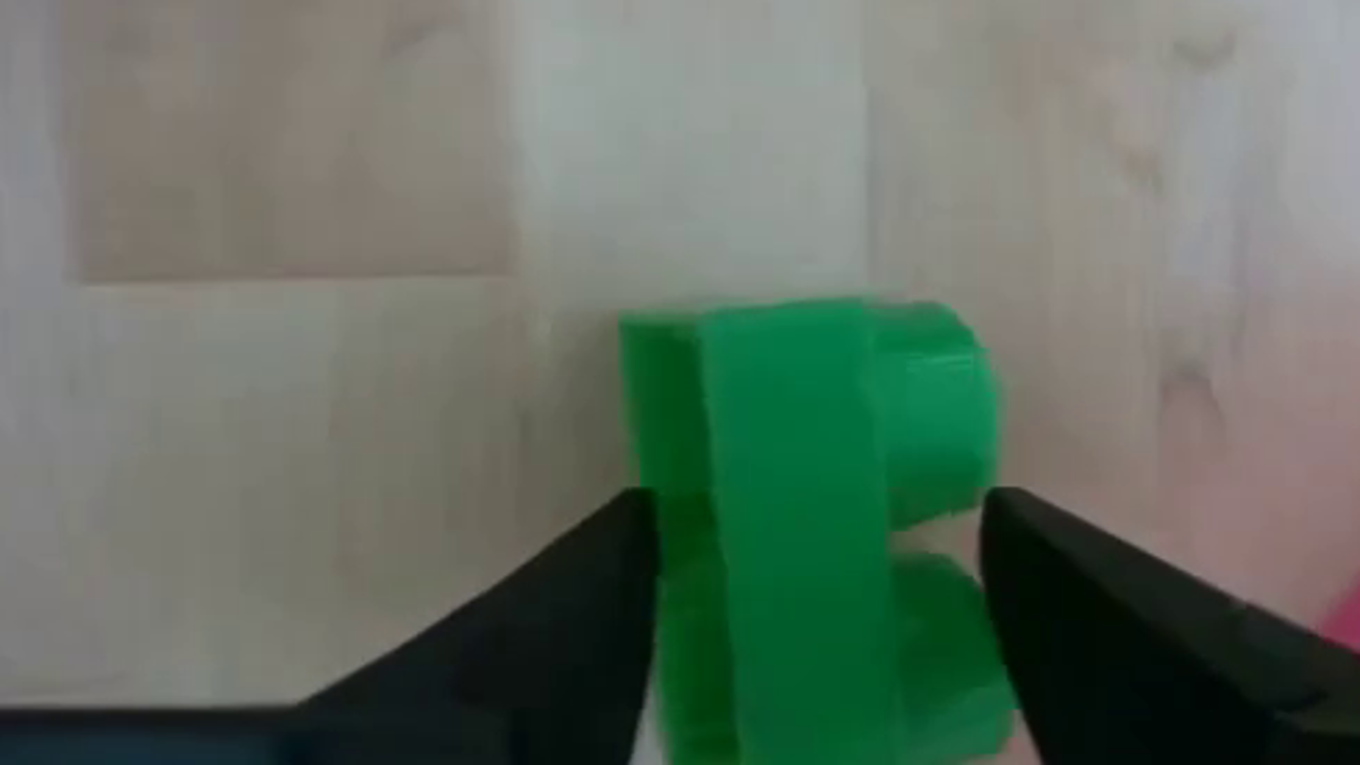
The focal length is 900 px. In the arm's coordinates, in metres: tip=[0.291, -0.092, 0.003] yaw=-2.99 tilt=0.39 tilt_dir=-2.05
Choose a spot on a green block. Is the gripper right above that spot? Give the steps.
Green block: pixel (813, 404)
Where the gripper would land: (818, 520)
Gap right in the picture ≈ -0.009 m
Gap up in the picture ≈ 0.016 m
Picture right, in the arm's axes = (cos(yaw), sin(yaw)) = (cos(-2.99), sin(-2.99)) = (-0.989, -0.151)
Picture up, in the arm's axes = (-sin(yaw), cos(yaw)) = (0.151, -0.989)
Move = gap right × picture right + gap up × picture up = -0.009 × (-0.989, -0.151) + 0.016 × (0.151, -0.989) = (0.011, -0.014) m
Target = tip + move = (0.291, -0.092) + (0.011, -0.014) = (0.302, -0.106) m
Length of the move = √(0.011² + (-0.014)²) = 0.018 m
Lined up (within 0.02 m)? 0.018 < 0.02, so yes
